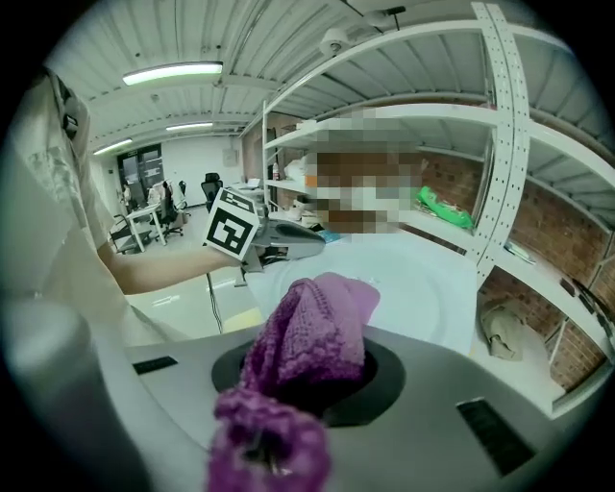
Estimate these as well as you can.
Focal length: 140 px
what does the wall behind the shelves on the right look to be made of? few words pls reddish-brown brick
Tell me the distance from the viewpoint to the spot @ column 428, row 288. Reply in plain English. 18.8 centimetres, roughly.
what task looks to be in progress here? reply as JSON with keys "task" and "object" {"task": "handling a cloth with a gripper over a white surface", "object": "purple textured cloth"}
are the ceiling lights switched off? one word No
